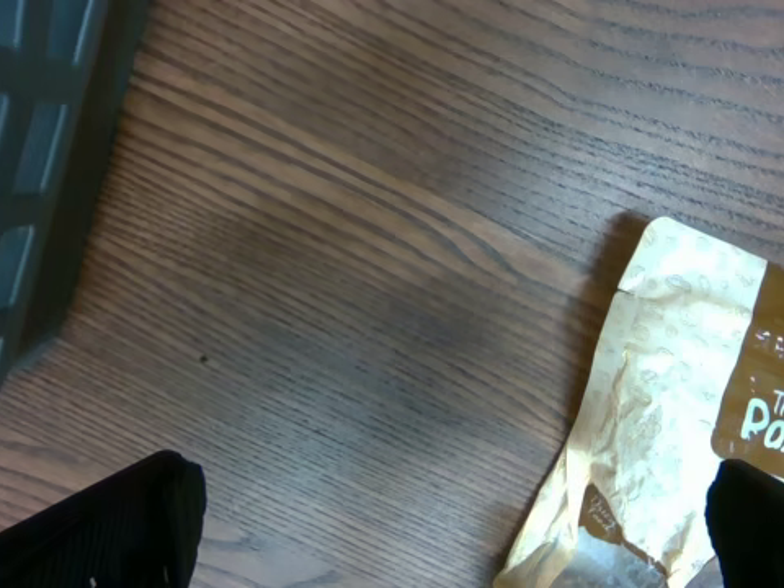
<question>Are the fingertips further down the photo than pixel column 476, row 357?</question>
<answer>yes</answer>
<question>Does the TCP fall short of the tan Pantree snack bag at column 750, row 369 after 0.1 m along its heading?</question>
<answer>no</answer>
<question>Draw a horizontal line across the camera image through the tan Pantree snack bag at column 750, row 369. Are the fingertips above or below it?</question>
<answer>below</answer>
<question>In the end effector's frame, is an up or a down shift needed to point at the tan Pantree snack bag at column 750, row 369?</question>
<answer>down</answer>
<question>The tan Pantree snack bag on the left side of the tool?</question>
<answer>no</answer>
